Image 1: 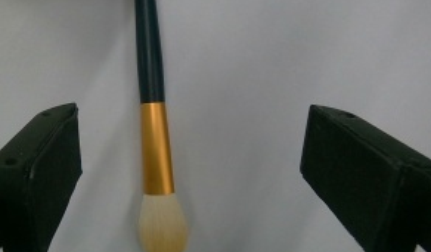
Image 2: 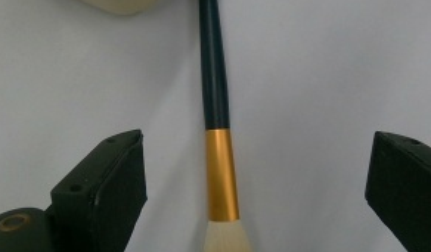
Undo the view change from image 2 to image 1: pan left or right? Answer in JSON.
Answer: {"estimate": "left"}
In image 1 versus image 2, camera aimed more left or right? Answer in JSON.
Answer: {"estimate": "right"}
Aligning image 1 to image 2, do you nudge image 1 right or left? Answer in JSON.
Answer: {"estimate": "right"}
